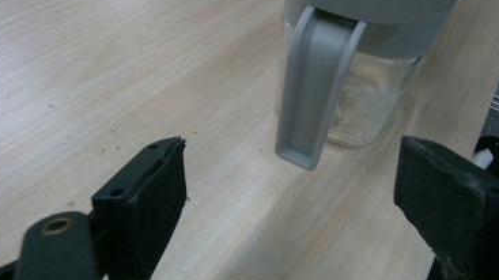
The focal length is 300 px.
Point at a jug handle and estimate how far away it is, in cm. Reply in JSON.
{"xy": [328, 33], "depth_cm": 10.7}
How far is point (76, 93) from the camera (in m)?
0.203
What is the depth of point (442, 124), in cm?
19.7
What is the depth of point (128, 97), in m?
0.203
